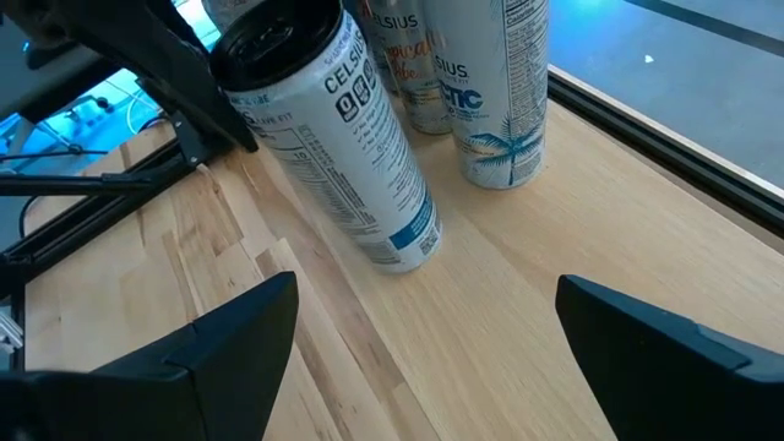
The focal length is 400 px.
Operator: To keep the teal palm graphic near 512,146 from colliding with the white can near 393,26, which sideways direction in the image should it not be moved, left or right?
Robot: Left.
Operator: Would the NumPy slice img[:, :img.shape[1] // 2] include the teal palm graphic near 512,146?
Robot: No.
Operator: If you crop this photo from the top edge downward, is the white can near 393,26 the last of the two to be cut away, compared with the teal palm graphic near 512,146?
Robot: No.
Operator: If someone viewed this photo upside down, would the teal palm graphic near 512,146 look lower than the white can near 393,26 to them?
Robot: No.
